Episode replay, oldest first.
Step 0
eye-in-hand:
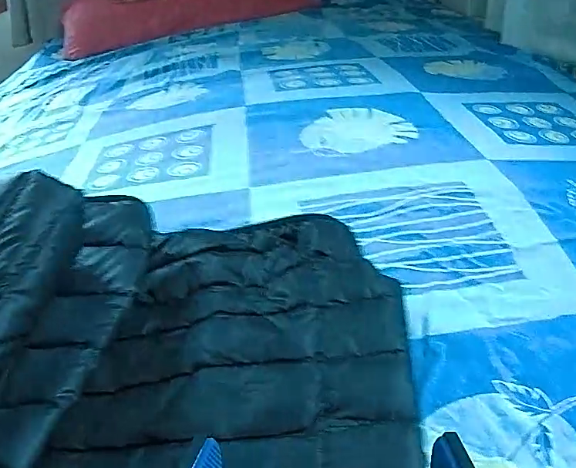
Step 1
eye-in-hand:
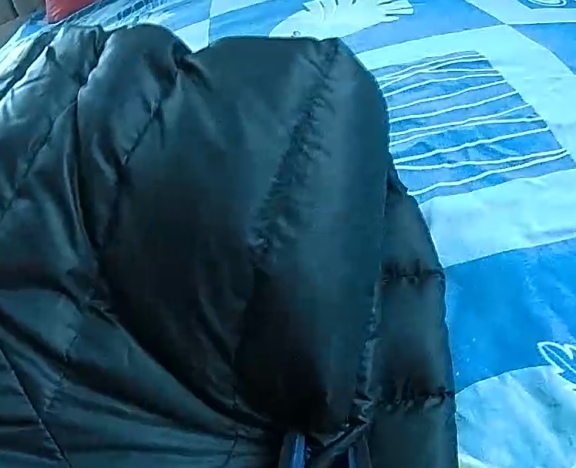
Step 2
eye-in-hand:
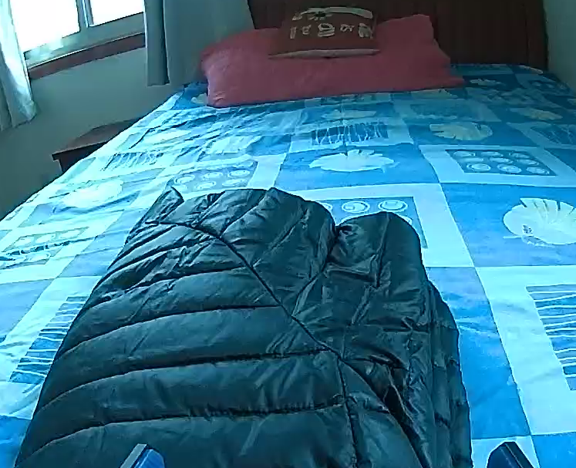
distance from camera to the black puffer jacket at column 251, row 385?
Around 8.4 in.
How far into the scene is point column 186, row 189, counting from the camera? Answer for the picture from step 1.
Around 5.3 in.
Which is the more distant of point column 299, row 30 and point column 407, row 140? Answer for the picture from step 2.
Point column 299, row 30.
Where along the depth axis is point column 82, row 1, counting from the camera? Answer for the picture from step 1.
Around 47.3 in.
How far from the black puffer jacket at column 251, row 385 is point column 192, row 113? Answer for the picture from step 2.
Around 55.1 in.
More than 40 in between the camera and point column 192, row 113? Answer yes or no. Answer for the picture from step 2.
Yes.
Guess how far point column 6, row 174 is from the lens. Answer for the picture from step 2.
Around 90.8 in.
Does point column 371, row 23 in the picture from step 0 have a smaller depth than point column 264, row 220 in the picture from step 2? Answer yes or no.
No.
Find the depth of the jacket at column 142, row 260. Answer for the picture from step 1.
Around 5.3 in.
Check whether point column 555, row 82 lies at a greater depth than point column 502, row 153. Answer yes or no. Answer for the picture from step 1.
Yes.
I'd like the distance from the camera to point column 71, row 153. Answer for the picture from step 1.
Around 5.8 in.
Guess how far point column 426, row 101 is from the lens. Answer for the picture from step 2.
Around 48.0 in.
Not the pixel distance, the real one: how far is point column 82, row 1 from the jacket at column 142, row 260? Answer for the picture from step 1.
Around 55.4 in.
